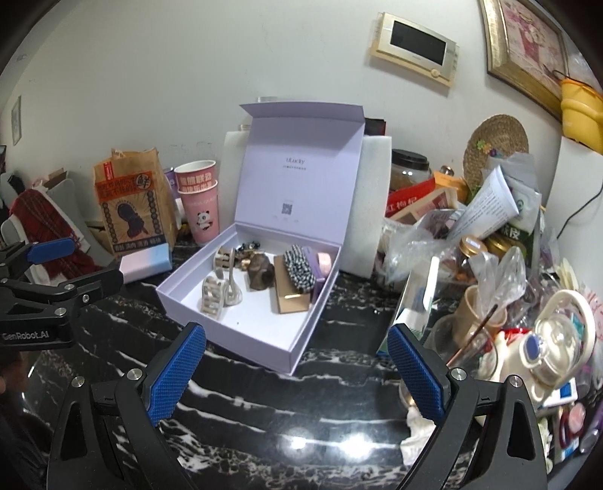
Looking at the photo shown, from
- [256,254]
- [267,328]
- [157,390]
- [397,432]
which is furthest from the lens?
[256,254]

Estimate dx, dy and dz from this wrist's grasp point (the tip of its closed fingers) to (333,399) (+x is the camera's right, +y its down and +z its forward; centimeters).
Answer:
(4.2, 13.5, 11.2)

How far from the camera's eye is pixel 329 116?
352mm

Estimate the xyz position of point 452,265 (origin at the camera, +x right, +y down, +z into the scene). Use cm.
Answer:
(26.4, 1.3, 33.3)

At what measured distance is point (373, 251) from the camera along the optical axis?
15.12 inches

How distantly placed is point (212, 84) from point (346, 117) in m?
0.456

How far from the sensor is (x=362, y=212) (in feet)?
1.233

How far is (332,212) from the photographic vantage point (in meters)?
0.394

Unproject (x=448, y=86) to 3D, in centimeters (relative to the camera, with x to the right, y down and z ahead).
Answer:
(41.8, -47.2, 40.4)

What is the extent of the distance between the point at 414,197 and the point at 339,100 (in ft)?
1.127

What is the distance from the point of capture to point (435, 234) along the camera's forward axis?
39.4cm

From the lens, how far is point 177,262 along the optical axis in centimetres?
44.9

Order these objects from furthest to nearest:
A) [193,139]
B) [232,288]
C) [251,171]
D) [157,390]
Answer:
[193,139], [251,171], [232,288], [157,390]

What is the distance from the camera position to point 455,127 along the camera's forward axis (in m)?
0.471

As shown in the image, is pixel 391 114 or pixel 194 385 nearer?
pixel 194 385

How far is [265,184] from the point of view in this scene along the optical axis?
0.427 meters

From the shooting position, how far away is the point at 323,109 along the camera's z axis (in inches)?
13.12

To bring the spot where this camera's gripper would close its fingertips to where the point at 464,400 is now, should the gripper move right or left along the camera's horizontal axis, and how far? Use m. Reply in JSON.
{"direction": "right", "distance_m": 0.053}

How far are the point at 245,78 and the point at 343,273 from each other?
0.578 metres

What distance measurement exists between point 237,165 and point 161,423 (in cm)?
46.9

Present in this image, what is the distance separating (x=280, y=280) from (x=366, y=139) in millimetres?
276

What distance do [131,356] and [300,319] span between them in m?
0.273

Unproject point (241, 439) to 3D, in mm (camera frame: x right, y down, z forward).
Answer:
(-62, 203, 194)

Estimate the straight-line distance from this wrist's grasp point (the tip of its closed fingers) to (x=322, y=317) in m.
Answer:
0.232

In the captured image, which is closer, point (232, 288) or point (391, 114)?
point (232, 288)

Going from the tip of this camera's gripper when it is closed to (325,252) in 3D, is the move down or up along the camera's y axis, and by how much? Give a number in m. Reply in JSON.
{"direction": "up", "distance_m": 0.046}

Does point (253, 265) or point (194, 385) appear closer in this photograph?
point (194, 385)
